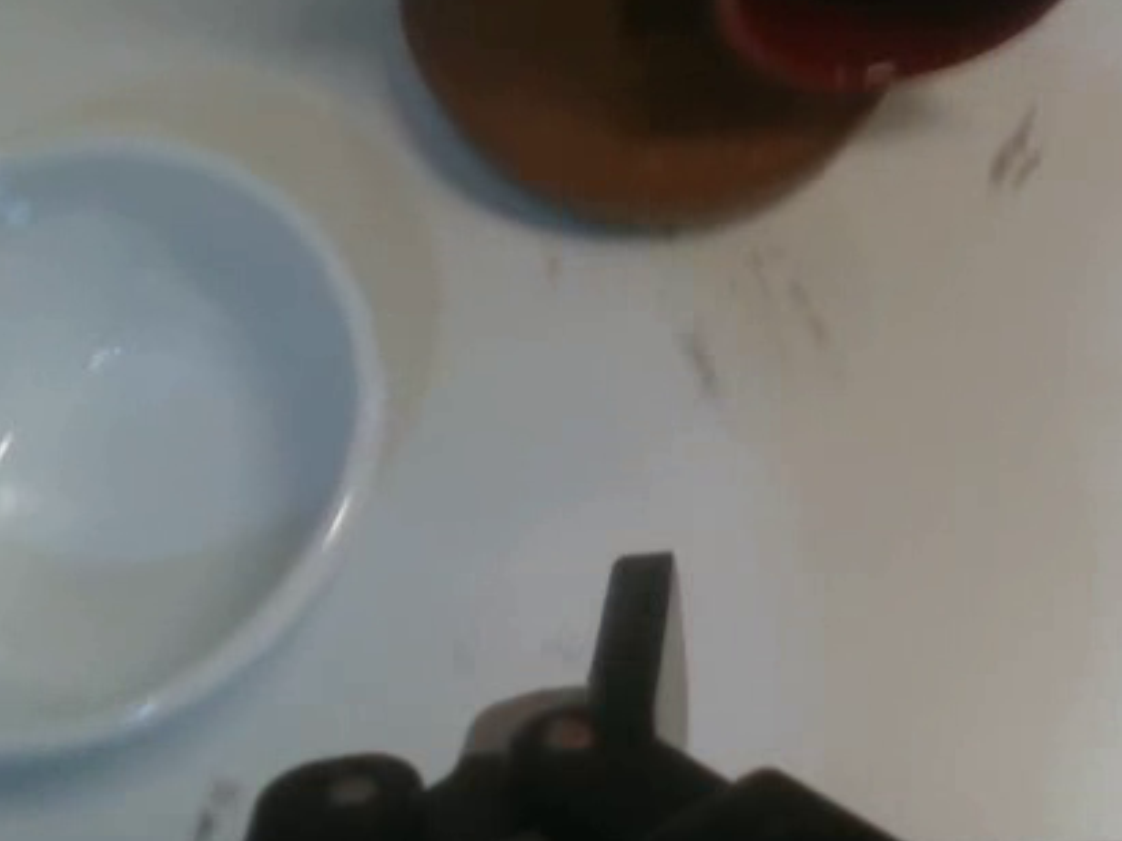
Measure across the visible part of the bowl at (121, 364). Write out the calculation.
True size ≈ 13.8 cm
Edge pixels: (122, 143), (122, 735)
Size in the image = 735 − 143 = 592 px
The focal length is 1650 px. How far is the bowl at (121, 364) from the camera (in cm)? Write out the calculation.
Depth = focal length × true size / size in the image = 1650 × 13.8 / 592 = 38.5 cm
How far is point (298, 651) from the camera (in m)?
0.408
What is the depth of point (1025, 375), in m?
0.443
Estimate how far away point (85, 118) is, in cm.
46.4
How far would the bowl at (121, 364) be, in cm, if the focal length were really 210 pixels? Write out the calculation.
Depth = focal length × true size / size in the image = 210 × 13.8 / 592 = 4.9 cm
